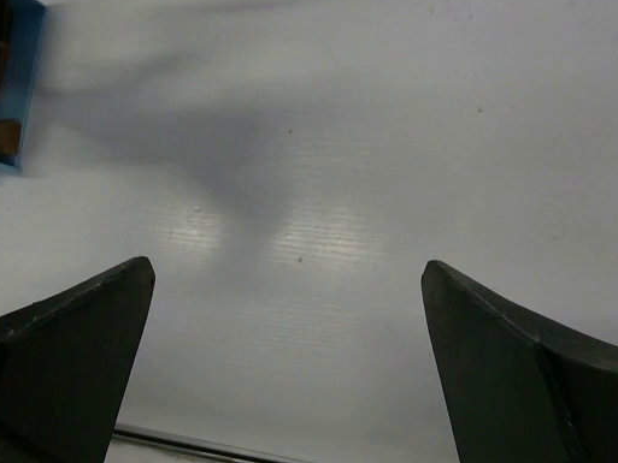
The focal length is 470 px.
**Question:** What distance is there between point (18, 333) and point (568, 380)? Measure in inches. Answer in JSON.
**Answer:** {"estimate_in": 3.6}

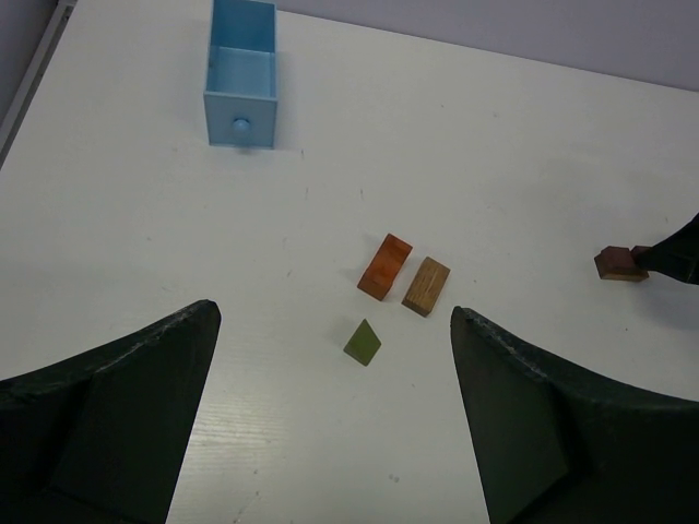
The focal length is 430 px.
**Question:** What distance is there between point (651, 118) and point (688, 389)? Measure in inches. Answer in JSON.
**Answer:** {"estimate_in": 17.7}

